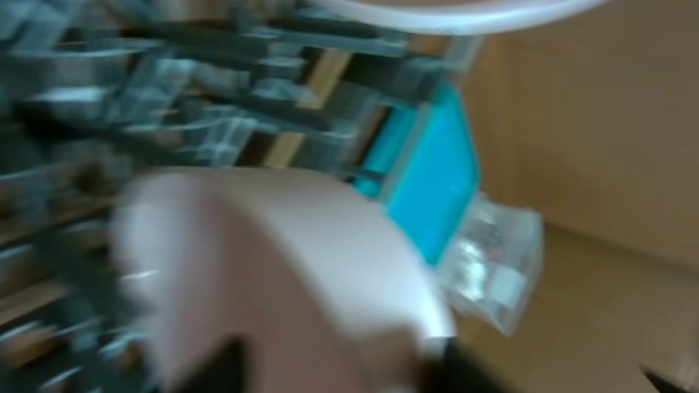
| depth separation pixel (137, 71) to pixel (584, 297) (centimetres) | 90.3 |
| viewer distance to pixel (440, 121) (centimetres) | 49.6 |
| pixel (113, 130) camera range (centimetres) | 18.2 |
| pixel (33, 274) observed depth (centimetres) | 18.2 |
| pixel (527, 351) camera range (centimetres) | 109.5 |
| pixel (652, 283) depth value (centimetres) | 103.2 |
